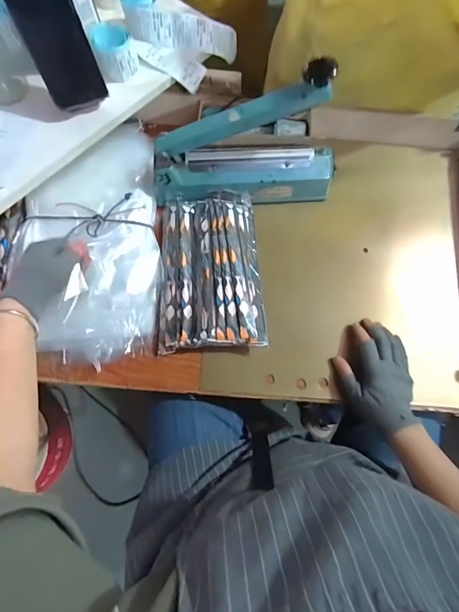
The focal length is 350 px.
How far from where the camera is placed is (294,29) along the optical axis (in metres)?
0.532

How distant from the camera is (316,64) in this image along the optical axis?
0.398m

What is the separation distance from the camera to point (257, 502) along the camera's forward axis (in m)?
0.298

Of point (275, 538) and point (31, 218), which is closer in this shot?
point (275, 538)

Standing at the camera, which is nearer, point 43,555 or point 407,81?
point 43,555

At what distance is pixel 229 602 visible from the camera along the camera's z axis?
0.223m

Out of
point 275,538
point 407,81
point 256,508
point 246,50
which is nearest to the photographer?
point 275,538

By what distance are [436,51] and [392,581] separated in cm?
61.0

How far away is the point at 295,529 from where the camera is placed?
0.266 m

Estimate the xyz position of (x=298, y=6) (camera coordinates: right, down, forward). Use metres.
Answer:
(0.112, -0.487, 0.507)

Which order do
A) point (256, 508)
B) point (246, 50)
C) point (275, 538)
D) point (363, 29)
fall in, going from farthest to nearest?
1. point (246, 50)
2. point (363, 29)
3. point (256, 508)
4. point (275, 538)

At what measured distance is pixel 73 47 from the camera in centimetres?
45.5

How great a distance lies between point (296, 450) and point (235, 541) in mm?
252

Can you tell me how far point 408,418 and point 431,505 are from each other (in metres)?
0.203

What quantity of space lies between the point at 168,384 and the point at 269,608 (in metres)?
0.339

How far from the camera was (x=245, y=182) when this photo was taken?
563 millimetres

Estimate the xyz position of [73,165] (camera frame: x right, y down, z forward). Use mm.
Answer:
(-260, -237, 570)

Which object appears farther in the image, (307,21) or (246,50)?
(246,50)

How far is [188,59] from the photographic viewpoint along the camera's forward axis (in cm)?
55.7

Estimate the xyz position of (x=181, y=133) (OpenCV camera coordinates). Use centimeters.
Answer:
(-7.3, -26.5, 50.7)

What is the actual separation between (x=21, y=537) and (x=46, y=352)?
31.0cm

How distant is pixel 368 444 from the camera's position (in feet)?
1.827

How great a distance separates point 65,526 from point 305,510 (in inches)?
7.49
